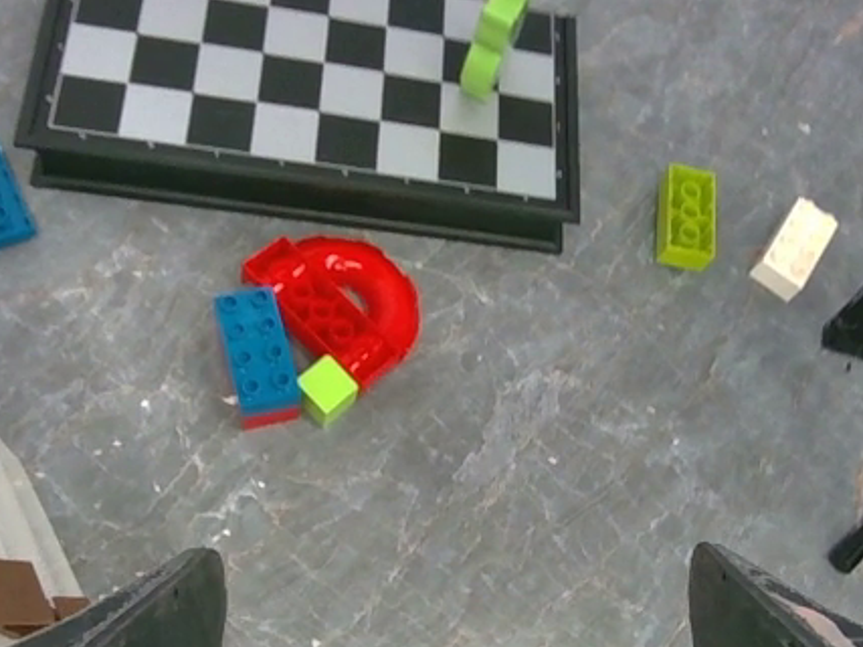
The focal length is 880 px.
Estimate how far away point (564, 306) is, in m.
0.54
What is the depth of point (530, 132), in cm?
53.1
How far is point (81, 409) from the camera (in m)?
0.46
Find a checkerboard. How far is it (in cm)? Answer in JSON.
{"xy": [288, 67], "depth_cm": 50.9}
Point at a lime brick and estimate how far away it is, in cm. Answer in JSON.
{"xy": [686, 245], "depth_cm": 55.1}
